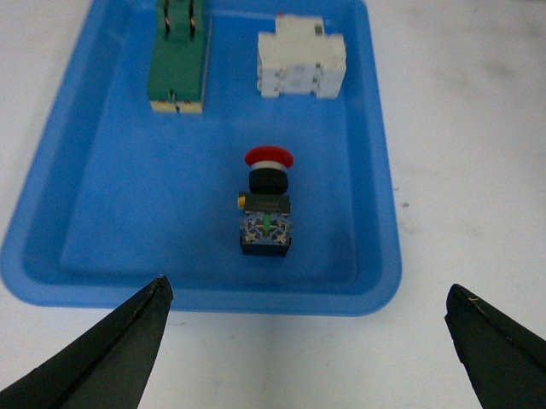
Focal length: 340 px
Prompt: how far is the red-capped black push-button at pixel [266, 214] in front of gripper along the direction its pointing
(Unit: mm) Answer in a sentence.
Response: Looking down the gripper's axis, the fingertips are behind the red-capped black push-button at pixel [266, 214] by 124 millimeters.

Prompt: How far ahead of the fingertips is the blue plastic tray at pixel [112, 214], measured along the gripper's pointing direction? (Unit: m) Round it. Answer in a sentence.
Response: The along-axis distance from the fingertips to the blue plastic tray at pixel [112, 214] works out to 0.15 meters.

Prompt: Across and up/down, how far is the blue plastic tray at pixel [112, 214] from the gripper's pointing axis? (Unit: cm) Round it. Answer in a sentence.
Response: The sideways and vertical offset from the gripper's axis to the blue plastic tray at pixel [112, 214] is 13 centimeters to the left and 7 centimeters down.

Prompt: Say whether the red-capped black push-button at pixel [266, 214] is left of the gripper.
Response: Yes

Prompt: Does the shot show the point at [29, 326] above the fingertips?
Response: No.

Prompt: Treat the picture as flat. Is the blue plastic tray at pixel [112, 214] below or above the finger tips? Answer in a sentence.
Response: The blue plastic tray at pixel [112, 214] appears above the finger tips in the picture.

